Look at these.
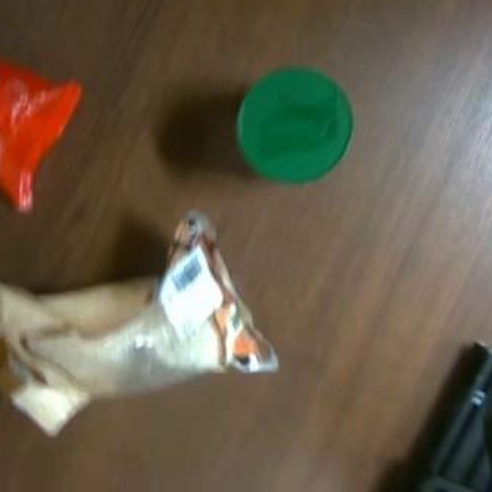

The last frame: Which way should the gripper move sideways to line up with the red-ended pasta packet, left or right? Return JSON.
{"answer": "left"}
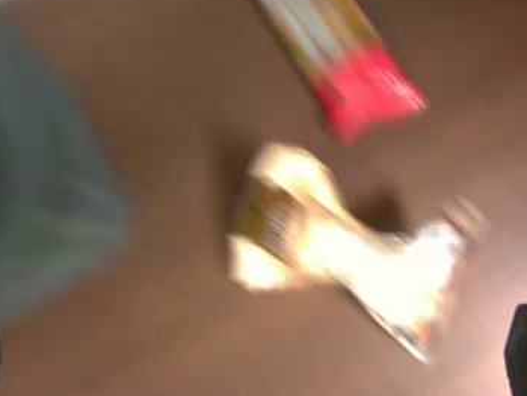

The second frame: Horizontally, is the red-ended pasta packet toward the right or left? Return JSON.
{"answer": "right"}
